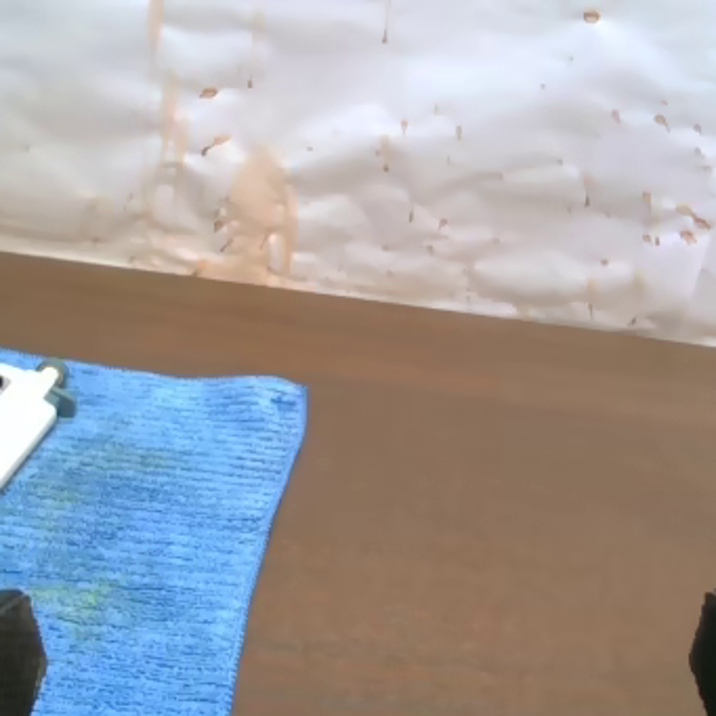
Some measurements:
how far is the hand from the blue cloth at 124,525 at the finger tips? 273 millimetres
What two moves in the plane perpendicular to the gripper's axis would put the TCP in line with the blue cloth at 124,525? left: 127 millimetres; down: 144 millimetres
